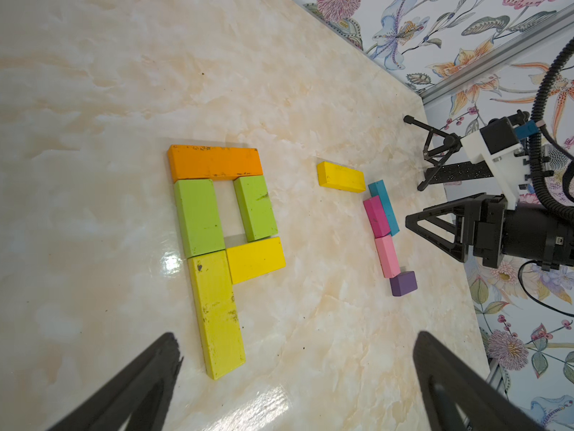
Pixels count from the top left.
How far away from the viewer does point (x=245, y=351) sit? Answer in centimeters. roughly 21.9 centimeters
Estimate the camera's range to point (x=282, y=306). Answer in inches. roughly 9.9 inches
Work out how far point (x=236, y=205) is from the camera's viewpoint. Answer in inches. roughly 9.6 inches
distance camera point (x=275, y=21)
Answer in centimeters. roughly 34.3 centimeters
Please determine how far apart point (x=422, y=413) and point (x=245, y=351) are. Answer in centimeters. roughly 32.9 centimeters
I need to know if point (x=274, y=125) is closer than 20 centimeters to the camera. no
